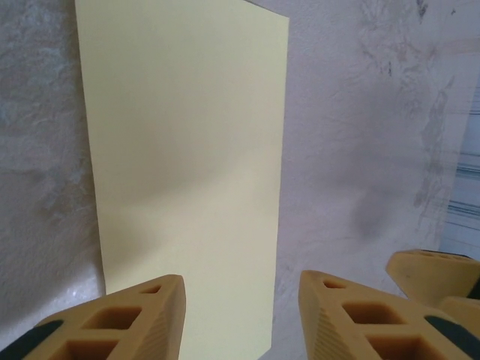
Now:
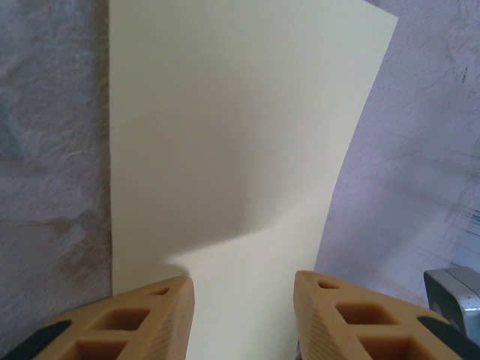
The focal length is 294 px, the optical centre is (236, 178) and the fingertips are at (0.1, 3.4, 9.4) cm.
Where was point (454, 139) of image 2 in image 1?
[399, 126]
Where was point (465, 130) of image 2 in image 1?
[408, 118]
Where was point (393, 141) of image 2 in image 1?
[329, 124]
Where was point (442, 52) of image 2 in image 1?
[359, 49]
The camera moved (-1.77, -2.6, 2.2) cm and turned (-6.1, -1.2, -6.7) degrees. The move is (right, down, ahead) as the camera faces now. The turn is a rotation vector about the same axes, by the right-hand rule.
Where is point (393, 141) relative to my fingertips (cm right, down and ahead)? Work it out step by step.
Match in image 1: (329, 124)
Lens distortion: small
Without the rotation = (329, 124) rotated by (6.1, 1.2, 6.7) degrees = (346, 103)
Parallax in x = 346 - 393 = -47 px
Pixels from centre = 346 - 236 = 110 px
Depth = (focal length * move right - pixels from centre * move ahead) / parallax = (294 * (-1.77) - 110 * 2.2) / (-47) = (-520.38 - 242) / (-47) = -762.38 / (-47) = 16.2 cm
Right of the camera = (x - centre x) * depth / focal length = (393 - 236) * 16.2 / 294 = 8.7 cm
Down from the camera = (y - centre y) * depth / focal length = (141 - 178) * 16.2 / 294 = -2.0 cm
From the fingertips = (right, down, depth) - fingertips = (8.7, -2.0, 16.2) - (0.1, 3.4, 9.4) = (8.6, -5.4, 6.8) cm
Would closing now pinch that exact spot? no
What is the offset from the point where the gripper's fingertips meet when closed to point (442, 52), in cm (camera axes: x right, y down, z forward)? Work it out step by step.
Match in image 1: (359, 49)
Lens distortion: small
Without the rotation = (359, 49) rotated by (6.1, 1.2, 6.7) degrees = (390, 25)
Parallax in x = 390 - 442 = -52 px
Pixels from centre = 390 - 236 = 154 px
Depth = (focal length * move right - pixels from centre * move ahead) / parallax = (294 * (-1.77) - 154 * 2.2) / (-52) = (-520.38 - 338.8) / (-52) = -859.18 / (-52) = 16.5 cm
Right of the camera ≈ 11.8 cm
Down from the camera ≈ -7.1 cm
From the fingertips = (right, down, depth) - fingertips = (11.8, -7.1, 16.5) - (0.1, 3.4, 9.4) = (11.7, -10.5, 7.1) cm
Would closing now pinch that exact spot? no
